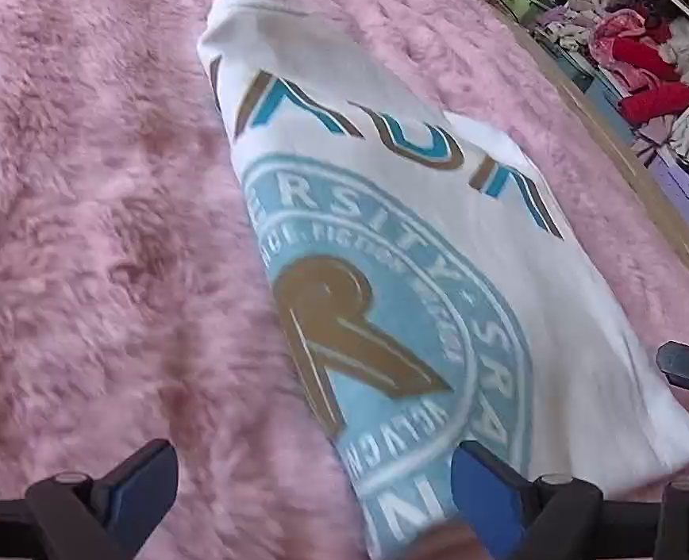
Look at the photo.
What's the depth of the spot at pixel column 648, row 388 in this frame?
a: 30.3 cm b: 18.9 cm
a: 30.3 cm
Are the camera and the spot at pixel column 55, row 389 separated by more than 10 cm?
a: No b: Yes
b: Yes
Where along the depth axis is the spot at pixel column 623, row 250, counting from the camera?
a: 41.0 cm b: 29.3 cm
a: 41.0 cm
